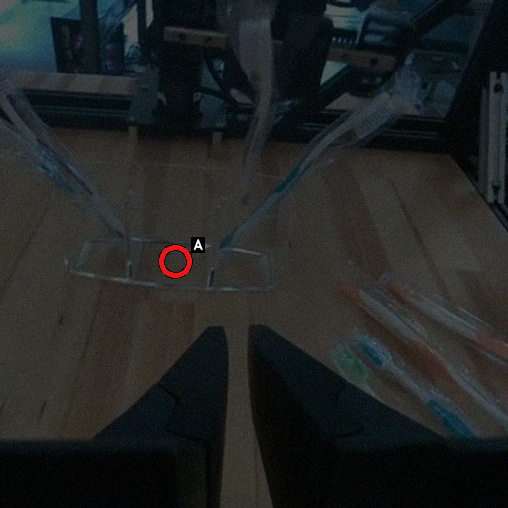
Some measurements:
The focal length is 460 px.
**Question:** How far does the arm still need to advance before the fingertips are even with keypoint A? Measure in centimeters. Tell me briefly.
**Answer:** Approx. 28.7 cm.

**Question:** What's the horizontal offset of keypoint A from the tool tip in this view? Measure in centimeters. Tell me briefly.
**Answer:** Should be 3.2 cm to the left.

